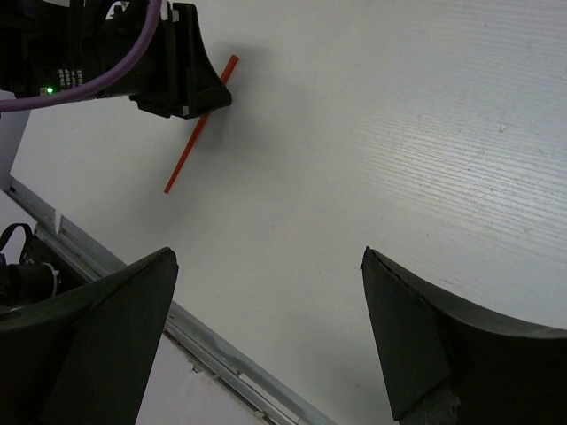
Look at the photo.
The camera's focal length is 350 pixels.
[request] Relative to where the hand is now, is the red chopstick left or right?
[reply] left
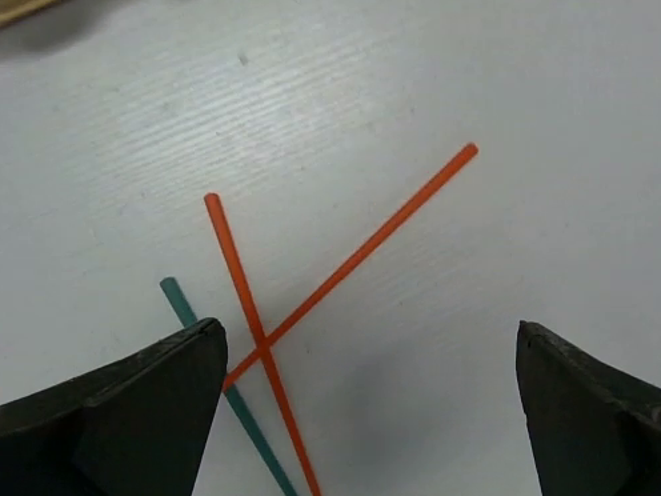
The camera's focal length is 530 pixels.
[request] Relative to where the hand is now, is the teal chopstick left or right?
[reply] left
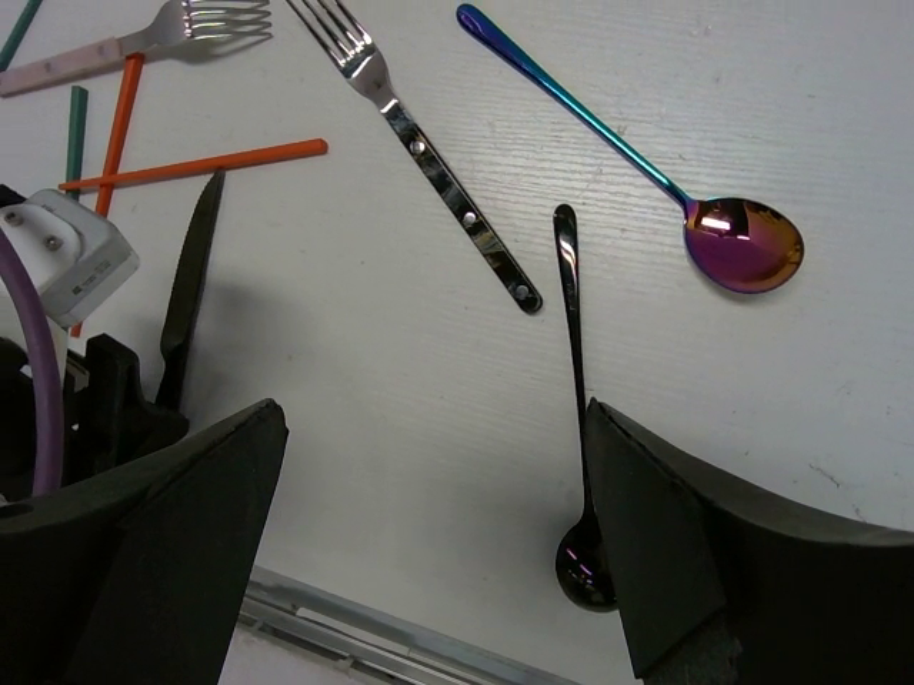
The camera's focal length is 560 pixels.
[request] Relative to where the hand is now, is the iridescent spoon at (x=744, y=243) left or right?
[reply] right
